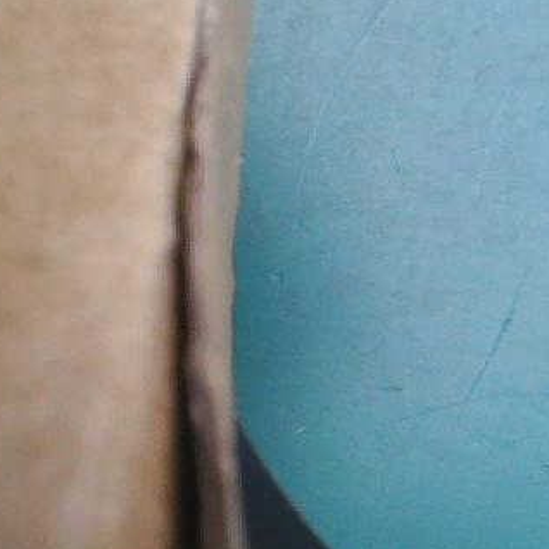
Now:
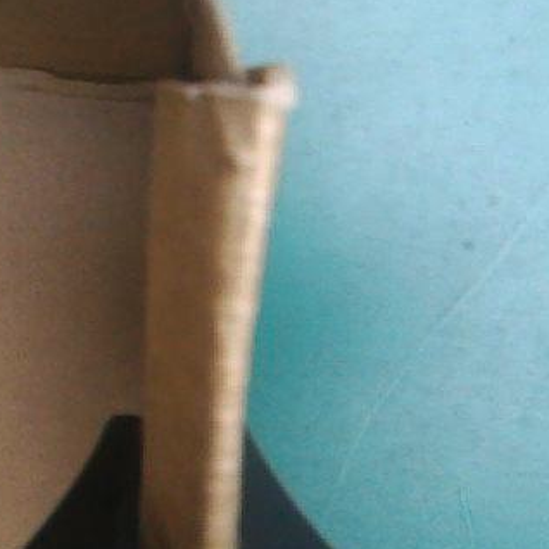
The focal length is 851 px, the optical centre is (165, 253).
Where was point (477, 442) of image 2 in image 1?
[404, 113]
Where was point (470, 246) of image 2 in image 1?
out of view
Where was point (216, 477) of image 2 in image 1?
moved
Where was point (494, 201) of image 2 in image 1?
out of view
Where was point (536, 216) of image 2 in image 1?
out of view
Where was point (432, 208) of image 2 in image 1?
out of view
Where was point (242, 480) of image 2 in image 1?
on the gripper
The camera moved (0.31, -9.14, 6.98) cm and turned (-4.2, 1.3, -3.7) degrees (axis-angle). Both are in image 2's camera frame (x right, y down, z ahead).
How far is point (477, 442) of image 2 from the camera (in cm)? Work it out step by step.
Match in image 1: (404, 113)
Lens distortion: small
Corrected for the turn = (404, 113) rotated by (4.2, -1.3, 3.7) degrees = (397, 65)
Parallax in y = 65 − 442 = -377 px
Pixels from centre = 65 − 253 = -188 px
Depth = (focal length × move down − pixels from centre × move ahead) ÷ parallax = (851 × (-9.14) − (-188) × 6.98) ÷ (-377) = (-7778.14 − (-1312.24)) ÷ (-377) = -6465.9 ÷ (-377) = 17.2 cm
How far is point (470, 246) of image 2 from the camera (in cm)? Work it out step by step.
Match in image 1: out of view, so can't triangulate
Depth ≈ 16.5 cm
